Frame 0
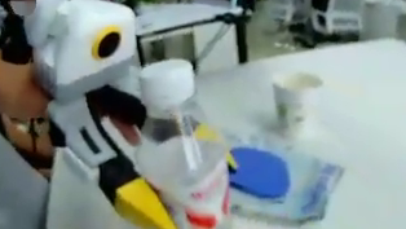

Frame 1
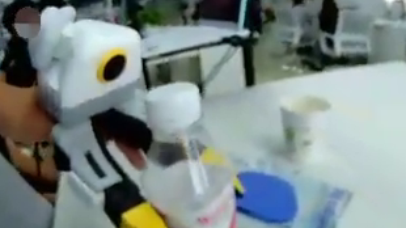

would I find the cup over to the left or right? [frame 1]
Right.
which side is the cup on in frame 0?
Right.
